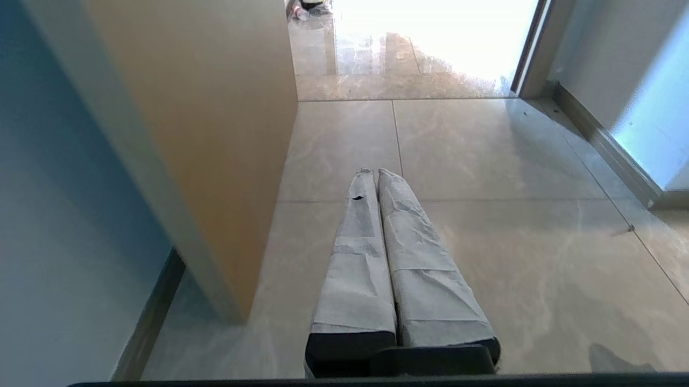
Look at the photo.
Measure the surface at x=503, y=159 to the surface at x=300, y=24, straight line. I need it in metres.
1.64 metres.
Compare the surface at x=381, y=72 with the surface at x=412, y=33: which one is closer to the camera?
The surface at x=381, y=72.
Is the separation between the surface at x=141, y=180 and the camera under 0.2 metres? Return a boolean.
False
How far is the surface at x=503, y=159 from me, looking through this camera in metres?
1.19 metres.
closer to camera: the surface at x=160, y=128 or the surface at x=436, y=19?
The surface at x=160, y=128.
